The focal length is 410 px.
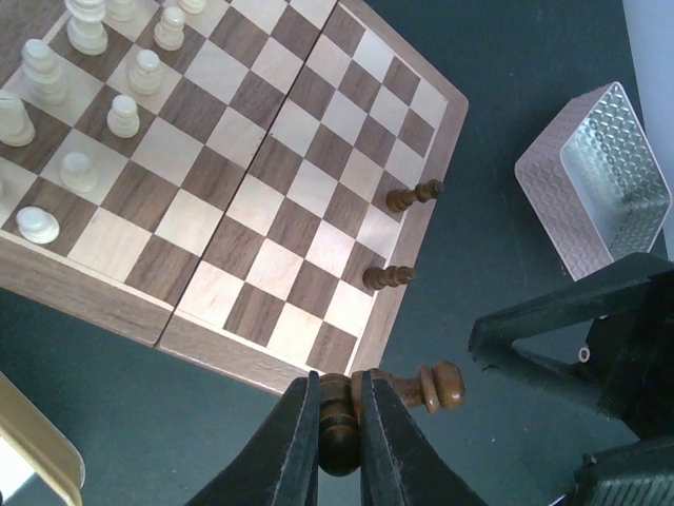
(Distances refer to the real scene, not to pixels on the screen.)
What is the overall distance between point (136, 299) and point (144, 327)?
15 mm

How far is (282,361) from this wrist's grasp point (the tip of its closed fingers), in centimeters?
17.0

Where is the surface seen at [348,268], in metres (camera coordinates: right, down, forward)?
(0.007, 0.009, 0.288)

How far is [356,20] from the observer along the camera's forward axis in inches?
12.26

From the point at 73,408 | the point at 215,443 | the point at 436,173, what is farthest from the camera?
the point at 436,173

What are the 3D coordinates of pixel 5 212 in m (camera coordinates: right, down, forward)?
(-0.159, -0.021, 0.195)

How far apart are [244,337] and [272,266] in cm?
4.7

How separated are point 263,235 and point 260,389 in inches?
3.73

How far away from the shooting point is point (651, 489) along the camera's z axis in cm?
9.2

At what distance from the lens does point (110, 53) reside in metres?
0.225

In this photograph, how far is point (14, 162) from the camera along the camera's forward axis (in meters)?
0.199

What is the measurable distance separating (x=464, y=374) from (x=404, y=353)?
0.233 ft

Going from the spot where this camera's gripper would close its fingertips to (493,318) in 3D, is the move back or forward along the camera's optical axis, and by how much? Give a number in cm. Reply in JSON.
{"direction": "forward", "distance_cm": 4.7}

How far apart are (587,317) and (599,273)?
0.061ft

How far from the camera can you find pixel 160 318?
22.5 cm

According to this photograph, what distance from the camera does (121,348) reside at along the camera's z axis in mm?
236

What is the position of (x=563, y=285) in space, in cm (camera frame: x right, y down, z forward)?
(25.0, 3.3, 45.5)

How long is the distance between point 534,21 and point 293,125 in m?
0.377

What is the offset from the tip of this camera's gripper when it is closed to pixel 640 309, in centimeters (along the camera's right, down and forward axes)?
(10.8, -1.4, 5.2)

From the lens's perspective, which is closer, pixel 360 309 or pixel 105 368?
pixel 105 368

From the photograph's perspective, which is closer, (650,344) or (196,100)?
(650,344)

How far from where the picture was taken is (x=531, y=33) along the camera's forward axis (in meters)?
0.471

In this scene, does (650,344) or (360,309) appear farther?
(360,309)

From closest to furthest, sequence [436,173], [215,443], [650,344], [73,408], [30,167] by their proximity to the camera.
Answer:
[650,344] < [30,167] < [73,408] < [215,443] < [436,173]

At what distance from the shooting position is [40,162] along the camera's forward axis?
0.204 metres

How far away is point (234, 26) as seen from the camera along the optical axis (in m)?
0.262

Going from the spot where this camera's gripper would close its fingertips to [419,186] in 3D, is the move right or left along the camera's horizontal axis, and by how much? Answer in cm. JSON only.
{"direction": "right", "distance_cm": 5.5}
